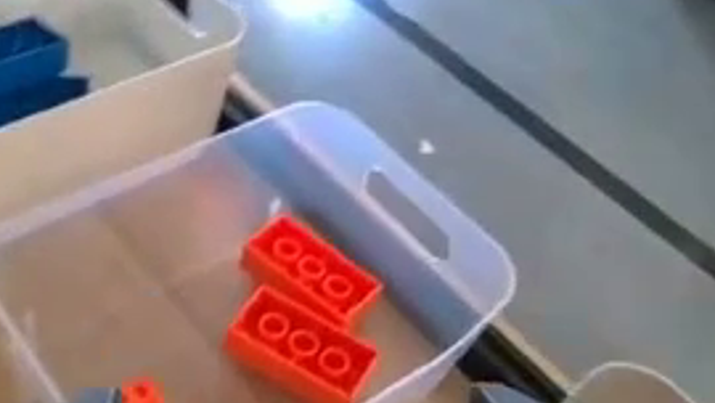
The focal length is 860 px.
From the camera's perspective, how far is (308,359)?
0.39m

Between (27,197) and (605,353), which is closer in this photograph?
(27,197)

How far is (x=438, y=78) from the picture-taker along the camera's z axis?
218.4 centimetres

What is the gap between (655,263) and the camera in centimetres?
187.9

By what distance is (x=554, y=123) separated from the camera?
7.060 ft

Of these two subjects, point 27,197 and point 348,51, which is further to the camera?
point 348,51

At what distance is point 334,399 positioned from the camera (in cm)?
38.4

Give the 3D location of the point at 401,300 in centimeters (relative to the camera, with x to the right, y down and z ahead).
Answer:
(2.1, 5.1, 44.5)

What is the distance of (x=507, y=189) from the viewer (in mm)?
1940

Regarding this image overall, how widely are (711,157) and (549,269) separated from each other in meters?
0.64

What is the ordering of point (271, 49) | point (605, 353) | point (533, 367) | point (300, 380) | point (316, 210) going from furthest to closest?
point (271, 49) → point (605, 353) → point (316, 210) → point (533, 367) → point (300, 380)

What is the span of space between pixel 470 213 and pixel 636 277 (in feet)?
1.16

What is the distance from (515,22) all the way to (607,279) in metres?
0.90

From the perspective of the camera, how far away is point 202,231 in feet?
1.50

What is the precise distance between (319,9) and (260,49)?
0.832ft

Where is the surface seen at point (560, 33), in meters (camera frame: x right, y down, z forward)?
(0.529, -0.445, 2.454)

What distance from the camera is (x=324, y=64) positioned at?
2122 mm
